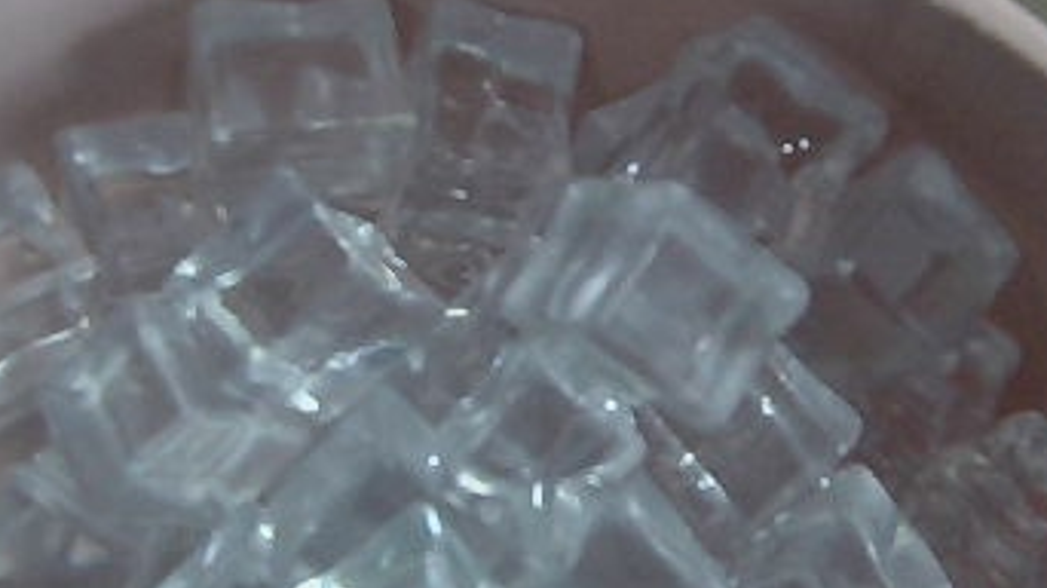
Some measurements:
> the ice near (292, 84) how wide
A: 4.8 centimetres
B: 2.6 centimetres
B
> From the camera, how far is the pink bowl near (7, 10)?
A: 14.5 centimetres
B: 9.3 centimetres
A
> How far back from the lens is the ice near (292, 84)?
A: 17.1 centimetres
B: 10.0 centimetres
A
